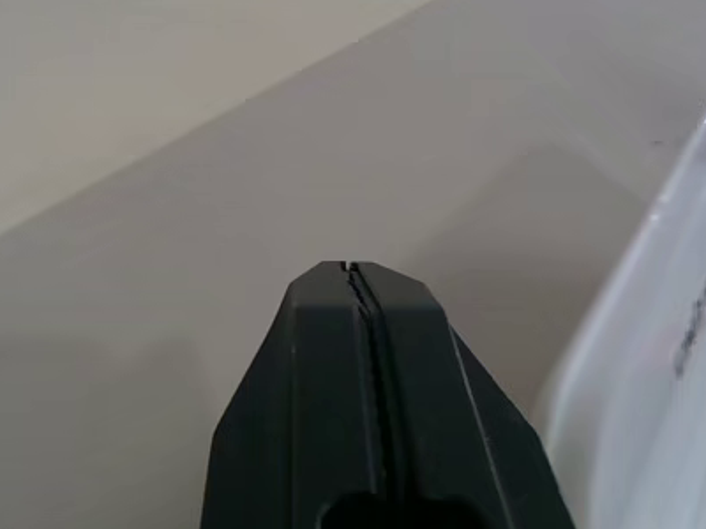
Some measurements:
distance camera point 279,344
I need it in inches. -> That's 2.8 inches.
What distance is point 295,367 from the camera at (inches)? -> Somewhere near 2.6 inches.
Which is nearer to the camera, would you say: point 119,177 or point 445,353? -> Point 445,353 is in front.
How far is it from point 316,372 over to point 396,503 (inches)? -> Best guess: 0.5 inches.
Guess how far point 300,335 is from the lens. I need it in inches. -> 2.8 inches, roughly.
